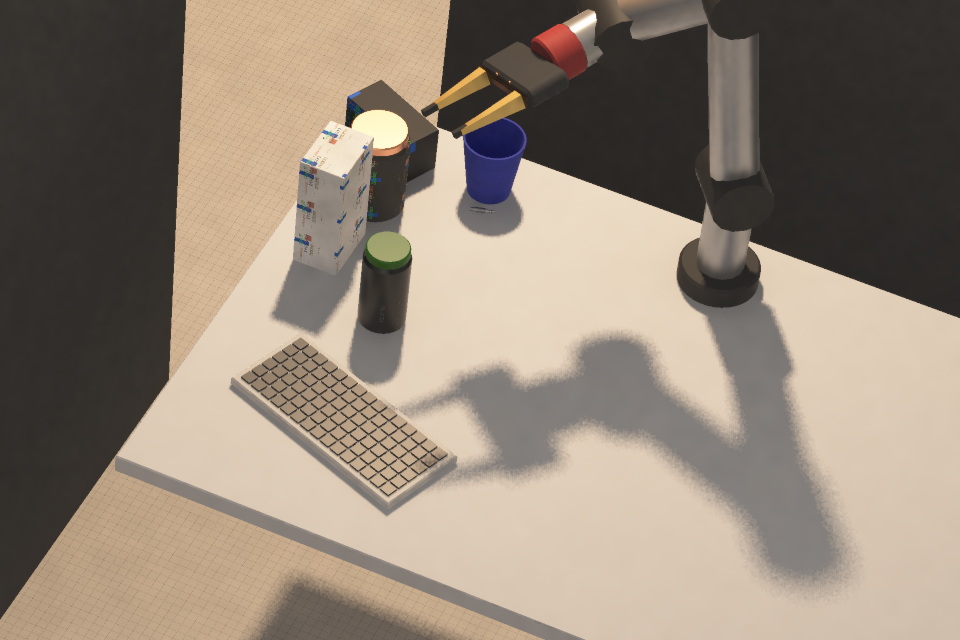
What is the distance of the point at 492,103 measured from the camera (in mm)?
6296

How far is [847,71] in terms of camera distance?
5.956 meters

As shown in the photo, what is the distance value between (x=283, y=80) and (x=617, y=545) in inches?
74.51

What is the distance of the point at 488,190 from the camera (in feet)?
18.890

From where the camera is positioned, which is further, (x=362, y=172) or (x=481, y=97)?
(x=481, y=97)

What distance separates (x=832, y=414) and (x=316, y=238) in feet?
2.450

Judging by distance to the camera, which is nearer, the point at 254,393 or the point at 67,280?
the point at 254,393

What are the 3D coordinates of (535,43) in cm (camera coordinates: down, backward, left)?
(-36.6, -541.1, -7.3)

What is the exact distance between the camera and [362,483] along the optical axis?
17.642 feet

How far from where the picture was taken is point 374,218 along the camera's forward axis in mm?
5724

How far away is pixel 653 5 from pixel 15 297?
39.99 inches

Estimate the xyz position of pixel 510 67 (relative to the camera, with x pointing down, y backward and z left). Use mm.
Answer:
(-334, -5406, -40)

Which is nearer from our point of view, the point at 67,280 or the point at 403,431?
the point at 403,431

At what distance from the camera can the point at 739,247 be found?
221.67 inches

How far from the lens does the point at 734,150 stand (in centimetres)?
548.7

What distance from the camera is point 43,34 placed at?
5.447 m

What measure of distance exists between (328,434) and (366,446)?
0.177 ft

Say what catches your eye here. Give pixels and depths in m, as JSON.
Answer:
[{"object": "cup", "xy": [493, 160], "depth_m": 5.703}, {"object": "keyboard", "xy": [344, 420], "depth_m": 5.447}]
